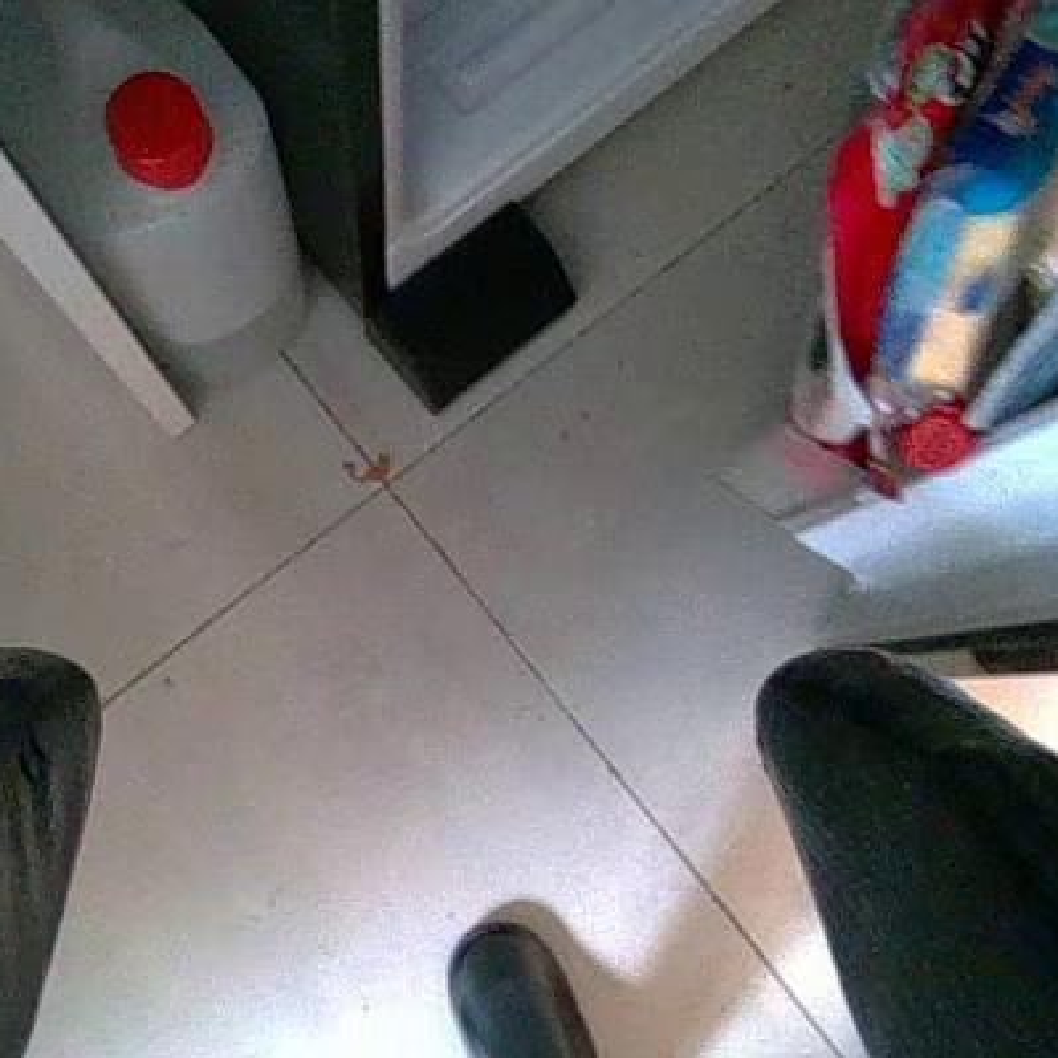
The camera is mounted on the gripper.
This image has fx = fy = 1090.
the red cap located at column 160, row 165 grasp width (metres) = 0.044
